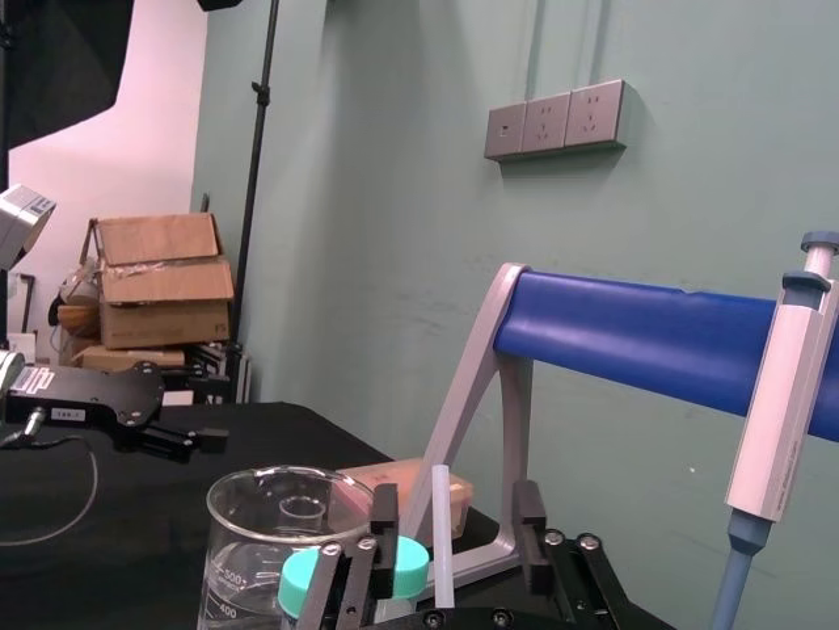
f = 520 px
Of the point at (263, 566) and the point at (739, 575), the point at (739, 575) is higher.
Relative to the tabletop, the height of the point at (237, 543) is 11.4 cm.
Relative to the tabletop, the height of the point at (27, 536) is 0.0 cm.
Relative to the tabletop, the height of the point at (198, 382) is 13.1 cm.
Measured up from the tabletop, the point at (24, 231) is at 24.4 cm.
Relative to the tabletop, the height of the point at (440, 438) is 13.3 cm.
